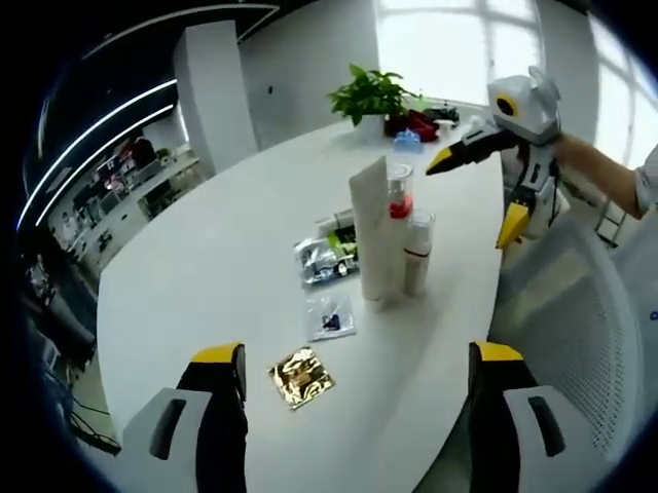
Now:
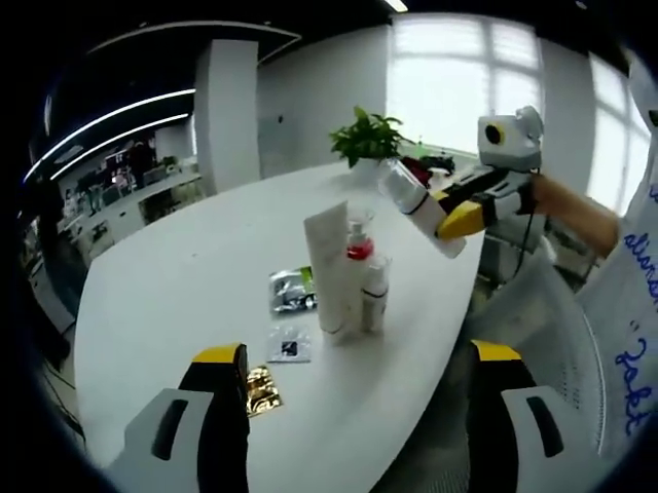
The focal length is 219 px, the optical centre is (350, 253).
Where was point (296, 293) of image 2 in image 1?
[326, 261]
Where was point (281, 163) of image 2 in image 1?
[278, 133]
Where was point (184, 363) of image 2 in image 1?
hidden
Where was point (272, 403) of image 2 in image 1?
[324, 385]
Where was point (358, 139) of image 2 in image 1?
[359, 97]
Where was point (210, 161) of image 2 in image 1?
[204, 144]
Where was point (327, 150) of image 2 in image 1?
[327, 112]
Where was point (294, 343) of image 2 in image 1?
[335, 316]
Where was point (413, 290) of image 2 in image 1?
[446, 245]
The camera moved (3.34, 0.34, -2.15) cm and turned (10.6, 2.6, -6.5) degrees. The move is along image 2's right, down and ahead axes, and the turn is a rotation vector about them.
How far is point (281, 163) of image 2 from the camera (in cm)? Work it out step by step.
Match in image 1: (278, 133)
Lens distortion: too large to triangulate
Estimated depth ≈ 297.9 cm
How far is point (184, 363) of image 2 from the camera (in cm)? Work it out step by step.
Match in image 1: hidden, so can't triangulate
Estimated depth ≈ 22.0 cm
